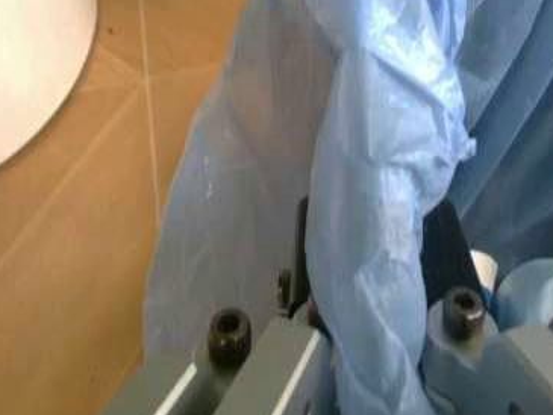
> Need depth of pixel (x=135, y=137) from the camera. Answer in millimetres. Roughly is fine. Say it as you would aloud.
five hundred twenty-three millimetres
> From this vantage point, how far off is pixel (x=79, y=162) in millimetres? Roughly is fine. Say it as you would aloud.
five hundred eleven millimetres
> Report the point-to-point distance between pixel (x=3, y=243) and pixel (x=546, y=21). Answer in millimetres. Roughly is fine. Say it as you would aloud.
four hundred seventy millimetres
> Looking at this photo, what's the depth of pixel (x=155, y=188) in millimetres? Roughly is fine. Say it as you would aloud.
five hundred two millimetres
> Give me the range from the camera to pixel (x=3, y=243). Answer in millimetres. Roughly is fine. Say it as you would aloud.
four hundred seventy-nine millimetres
